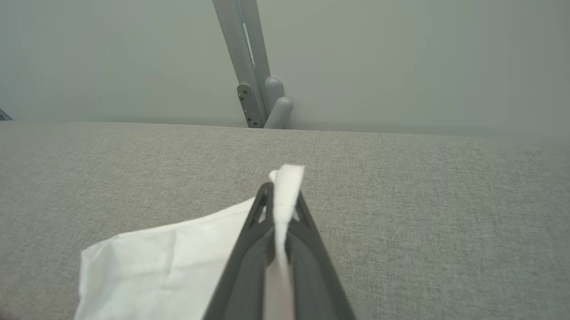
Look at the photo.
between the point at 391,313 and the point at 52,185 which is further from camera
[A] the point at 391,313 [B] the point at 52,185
B
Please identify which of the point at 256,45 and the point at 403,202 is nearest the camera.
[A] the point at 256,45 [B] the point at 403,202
B
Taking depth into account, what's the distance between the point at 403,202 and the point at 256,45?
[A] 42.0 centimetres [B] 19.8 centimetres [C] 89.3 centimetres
A
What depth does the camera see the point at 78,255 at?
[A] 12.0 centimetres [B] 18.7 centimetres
B
